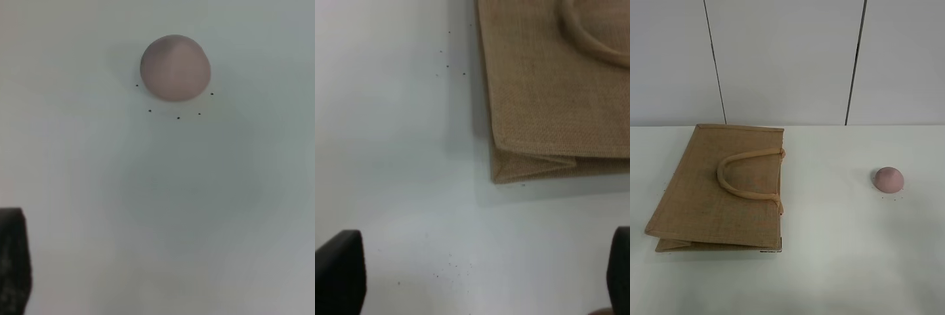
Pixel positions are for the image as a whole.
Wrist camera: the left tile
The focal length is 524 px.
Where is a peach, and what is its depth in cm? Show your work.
Pixel: (175, 67)
Endpoints: (140, 68), (209, 68)
Apparent span = 209 - 140 = 69 px
Physical span ≈ 6.7 cm
Distance = focal length * physical span / apparent span = 524 * 6.7 / 69 = 50.9 cm
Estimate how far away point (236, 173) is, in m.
0.460
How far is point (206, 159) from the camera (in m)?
0.468
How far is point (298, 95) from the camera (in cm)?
52.3
